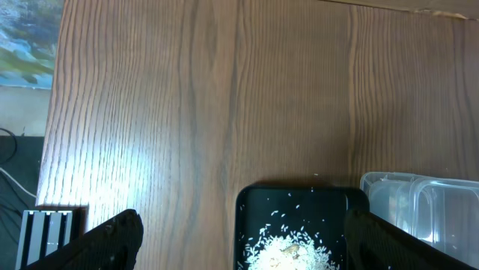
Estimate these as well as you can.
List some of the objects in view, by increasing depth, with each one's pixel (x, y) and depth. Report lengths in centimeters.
white rice: [299, 251]; 35.7 cm
black plastic tray: [321, 211]; 36.9 cm
clear plastic container: [442, 214]; 39.1 cm
colorful painting: [29, 29]; 59.2 cm

